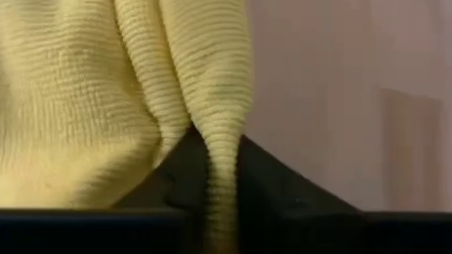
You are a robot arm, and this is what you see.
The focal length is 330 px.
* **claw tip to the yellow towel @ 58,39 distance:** 6.3 centimeters
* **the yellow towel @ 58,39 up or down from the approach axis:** up
